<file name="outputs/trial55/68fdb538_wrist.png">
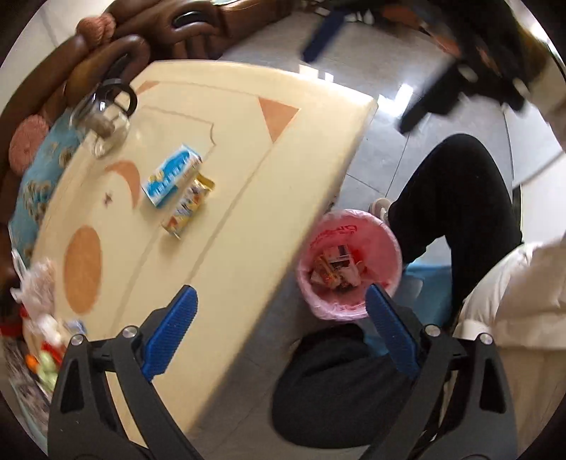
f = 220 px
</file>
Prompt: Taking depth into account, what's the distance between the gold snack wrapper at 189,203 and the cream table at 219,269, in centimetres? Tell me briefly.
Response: approx 10.8 cm

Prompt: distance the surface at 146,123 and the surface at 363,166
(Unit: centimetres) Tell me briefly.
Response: Around 79.0 cm.

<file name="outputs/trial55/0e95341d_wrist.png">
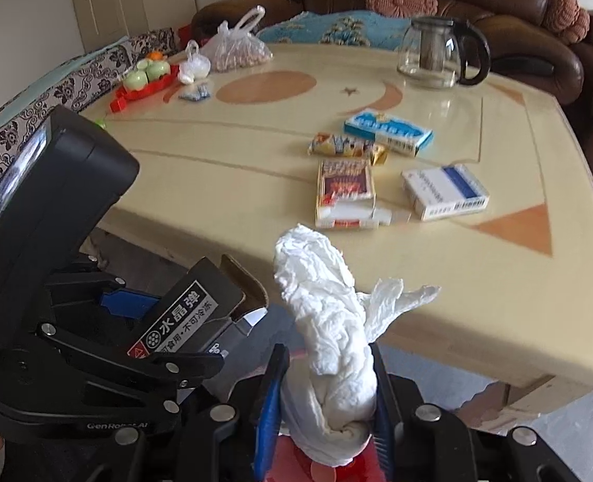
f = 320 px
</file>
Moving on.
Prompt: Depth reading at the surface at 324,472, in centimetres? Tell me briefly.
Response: Somewhere near 45.3 cm.

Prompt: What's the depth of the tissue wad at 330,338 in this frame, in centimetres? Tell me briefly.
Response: Somewhere near 9.1 cm.

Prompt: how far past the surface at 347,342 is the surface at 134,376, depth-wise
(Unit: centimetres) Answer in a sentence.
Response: The surface at 134,376 sits 2.7 cm further back.

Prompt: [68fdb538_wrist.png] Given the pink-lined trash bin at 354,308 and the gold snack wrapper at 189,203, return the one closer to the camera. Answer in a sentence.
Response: I'd say the gold snack wrapper.

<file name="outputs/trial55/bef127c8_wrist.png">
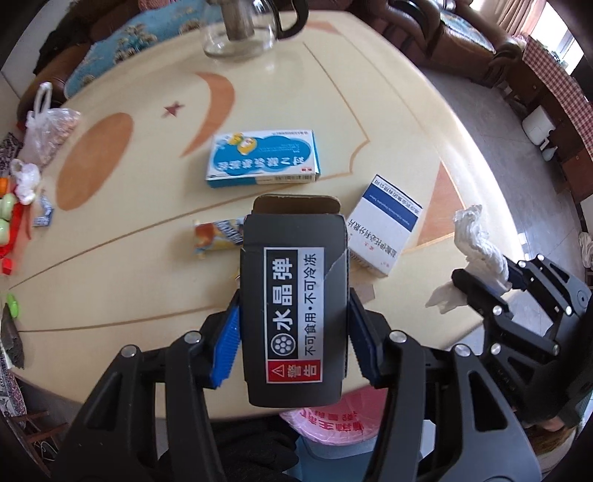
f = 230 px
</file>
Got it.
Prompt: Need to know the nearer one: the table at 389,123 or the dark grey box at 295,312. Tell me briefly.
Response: Should be the dark grey box.

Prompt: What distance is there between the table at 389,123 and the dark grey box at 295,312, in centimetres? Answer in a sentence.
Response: It's about 28.2 cm.

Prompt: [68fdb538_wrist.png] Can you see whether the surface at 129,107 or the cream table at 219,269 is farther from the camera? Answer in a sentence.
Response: I'd go with the surface at 129,107.

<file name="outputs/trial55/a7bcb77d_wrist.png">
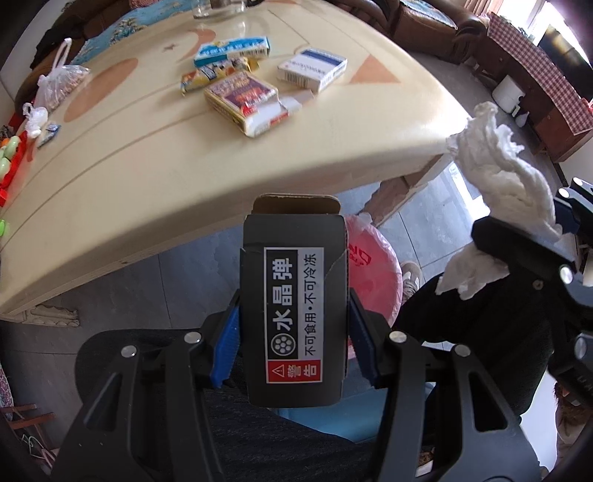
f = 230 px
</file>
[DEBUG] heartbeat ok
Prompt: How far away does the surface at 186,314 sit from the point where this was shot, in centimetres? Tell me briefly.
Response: Estimated at 58.6 cm.

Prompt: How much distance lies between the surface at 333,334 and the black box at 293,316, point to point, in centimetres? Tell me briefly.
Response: Around 2.1 cm, point to point.

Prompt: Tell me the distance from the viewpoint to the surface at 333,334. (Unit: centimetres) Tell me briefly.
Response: Somewhere near 10.0 cm.

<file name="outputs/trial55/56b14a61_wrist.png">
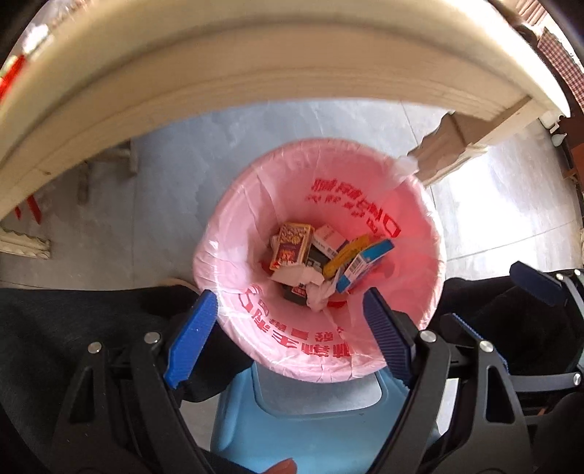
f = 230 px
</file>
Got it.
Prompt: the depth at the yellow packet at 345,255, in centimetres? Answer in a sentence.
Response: That's 34.5 cm.

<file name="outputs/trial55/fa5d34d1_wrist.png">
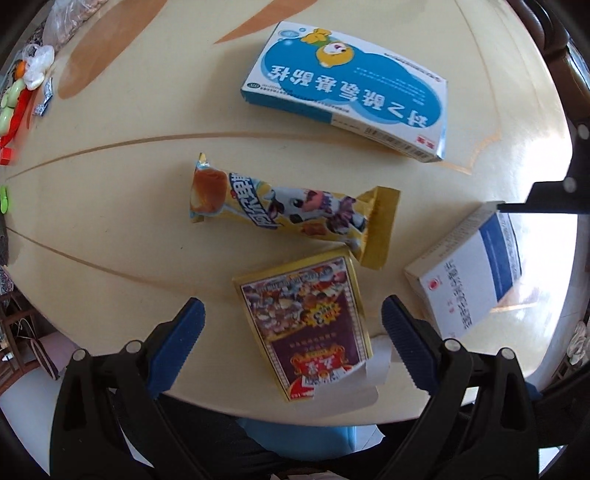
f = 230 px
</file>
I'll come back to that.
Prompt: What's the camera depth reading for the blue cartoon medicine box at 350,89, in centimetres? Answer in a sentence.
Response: It's roughly 9.5 cm from the lens.

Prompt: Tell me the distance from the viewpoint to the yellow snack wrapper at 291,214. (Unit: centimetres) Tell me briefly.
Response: Maybe 9.8 cm.

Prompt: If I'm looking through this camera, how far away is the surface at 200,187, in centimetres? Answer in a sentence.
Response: The surface at 200,187 sits about 10.1 cm away.

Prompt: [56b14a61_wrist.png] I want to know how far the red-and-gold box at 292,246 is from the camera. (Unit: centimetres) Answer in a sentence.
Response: I'd say 38.3 cm.

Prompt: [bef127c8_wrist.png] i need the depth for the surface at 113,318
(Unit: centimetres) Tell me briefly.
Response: Somewhere near 18.7 cm.

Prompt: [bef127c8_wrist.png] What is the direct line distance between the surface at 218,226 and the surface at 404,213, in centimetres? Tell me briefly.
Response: Around 17.4 cm.

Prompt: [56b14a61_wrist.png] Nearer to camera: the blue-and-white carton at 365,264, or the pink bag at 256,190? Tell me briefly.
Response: The pink bag, it seems.

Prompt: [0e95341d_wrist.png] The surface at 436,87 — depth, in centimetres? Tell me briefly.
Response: Maybe 54.0 cm.

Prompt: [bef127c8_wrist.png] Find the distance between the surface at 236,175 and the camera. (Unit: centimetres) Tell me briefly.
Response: Close to 21.1 cm.

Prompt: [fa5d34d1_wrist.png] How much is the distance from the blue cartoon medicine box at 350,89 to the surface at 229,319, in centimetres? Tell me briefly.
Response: About 15.0 cm.

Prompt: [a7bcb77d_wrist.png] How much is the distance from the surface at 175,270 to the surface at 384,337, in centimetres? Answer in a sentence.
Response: I get 67.6 cm.

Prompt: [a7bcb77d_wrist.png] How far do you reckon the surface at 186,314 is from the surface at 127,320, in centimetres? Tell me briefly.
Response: 23.4 cm

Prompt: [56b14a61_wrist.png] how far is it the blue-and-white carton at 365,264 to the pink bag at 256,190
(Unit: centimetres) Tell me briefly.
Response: About 16.6 cm.

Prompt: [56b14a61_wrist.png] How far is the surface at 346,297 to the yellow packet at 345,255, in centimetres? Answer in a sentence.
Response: It comes to 8.4 cm.

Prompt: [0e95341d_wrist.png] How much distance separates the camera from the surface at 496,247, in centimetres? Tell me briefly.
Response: About 27.9 cm from the camera.

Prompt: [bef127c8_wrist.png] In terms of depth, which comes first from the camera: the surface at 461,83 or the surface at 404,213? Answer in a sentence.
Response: The surface at 404,213 is nearer.

